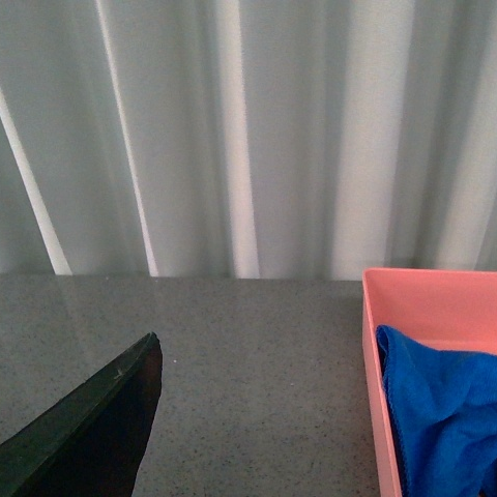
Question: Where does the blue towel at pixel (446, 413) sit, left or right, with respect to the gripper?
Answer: Right

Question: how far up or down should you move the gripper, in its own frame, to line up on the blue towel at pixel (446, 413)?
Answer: 22.5 centimeters down

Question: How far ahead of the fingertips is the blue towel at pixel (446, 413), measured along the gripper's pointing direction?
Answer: Approximately 16.1 centimeters

